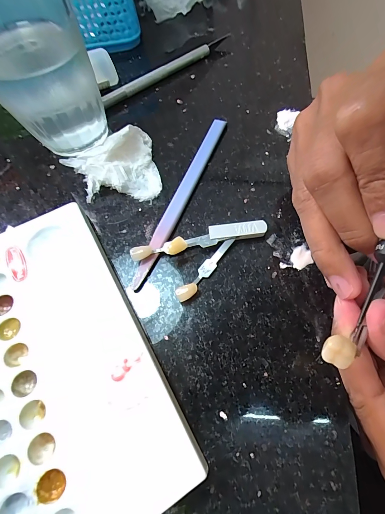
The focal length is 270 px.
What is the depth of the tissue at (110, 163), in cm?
17.1
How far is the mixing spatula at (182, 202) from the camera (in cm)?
17.3
